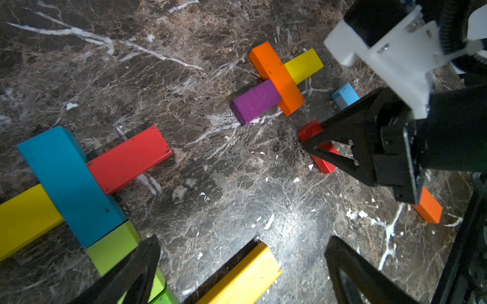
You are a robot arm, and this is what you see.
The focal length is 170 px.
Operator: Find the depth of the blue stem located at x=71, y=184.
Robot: approximately 13.3 centimeters
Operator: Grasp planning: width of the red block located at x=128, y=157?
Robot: approximately 3.0 centimeters
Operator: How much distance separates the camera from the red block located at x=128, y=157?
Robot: approximately 14.8 centimeters
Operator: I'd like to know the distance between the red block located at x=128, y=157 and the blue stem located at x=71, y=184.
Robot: approximately 4.2 centimeters
